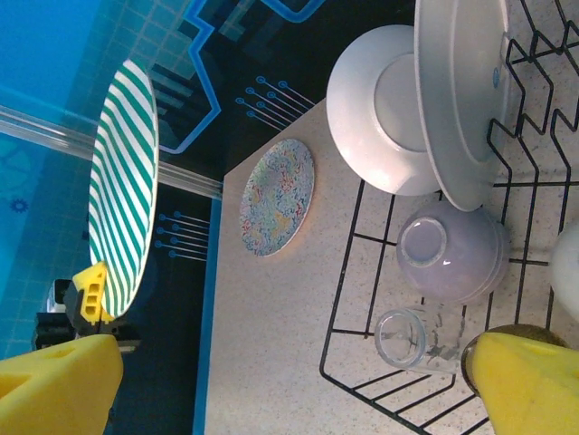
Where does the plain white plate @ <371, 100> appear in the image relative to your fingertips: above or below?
above
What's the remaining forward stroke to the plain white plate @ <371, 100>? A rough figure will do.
33 centimetres
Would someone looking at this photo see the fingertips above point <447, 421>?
yes
